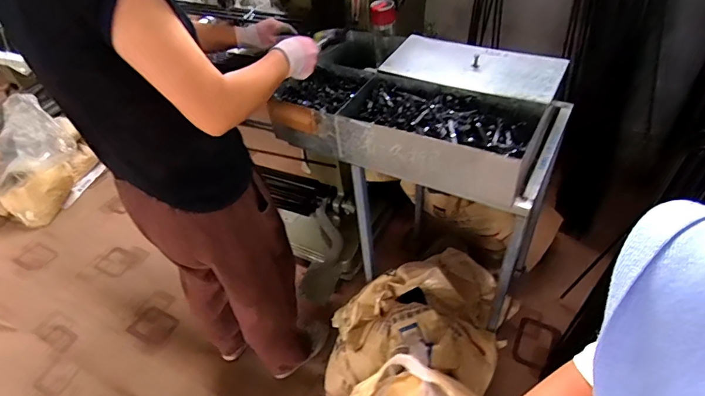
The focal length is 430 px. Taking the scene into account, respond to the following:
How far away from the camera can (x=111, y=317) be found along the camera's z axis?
1690mm

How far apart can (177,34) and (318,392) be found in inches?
47.78

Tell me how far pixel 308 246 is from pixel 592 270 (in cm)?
105.4

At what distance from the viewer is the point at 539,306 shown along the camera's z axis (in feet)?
4.948

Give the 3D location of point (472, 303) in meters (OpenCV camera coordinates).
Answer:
(0.402, 0.353, 1.430)

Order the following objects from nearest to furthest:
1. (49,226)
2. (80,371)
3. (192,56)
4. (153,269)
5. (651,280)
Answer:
1. (651,280)
2. (192,56)
3. (80,371)
4. (153,269)
5. (49,226)

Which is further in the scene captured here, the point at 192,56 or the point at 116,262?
the point at 116,262

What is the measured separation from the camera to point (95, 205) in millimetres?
2241

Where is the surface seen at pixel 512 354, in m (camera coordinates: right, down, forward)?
(0.523, 0.511, 1.391)

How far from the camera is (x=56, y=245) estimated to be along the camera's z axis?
2024mm

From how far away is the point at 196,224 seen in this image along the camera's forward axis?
866 millimetres

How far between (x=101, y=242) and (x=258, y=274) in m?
1.364

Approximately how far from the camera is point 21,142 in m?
2.156

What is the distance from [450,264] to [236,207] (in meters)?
0.813

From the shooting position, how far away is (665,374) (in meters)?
0.215

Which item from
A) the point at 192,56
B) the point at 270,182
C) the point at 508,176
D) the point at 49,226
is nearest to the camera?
the point at 192,56

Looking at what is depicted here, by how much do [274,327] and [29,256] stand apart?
146.9 cm

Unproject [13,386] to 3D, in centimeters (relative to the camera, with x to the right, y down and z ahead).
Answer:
(-121.9, 67.9, 153.6)

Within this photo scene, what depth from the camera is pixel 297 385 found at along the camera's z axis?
1453mm

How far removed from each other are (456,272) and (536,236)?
350 millimetres

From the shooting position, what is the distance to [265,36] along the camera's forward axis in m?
1.037
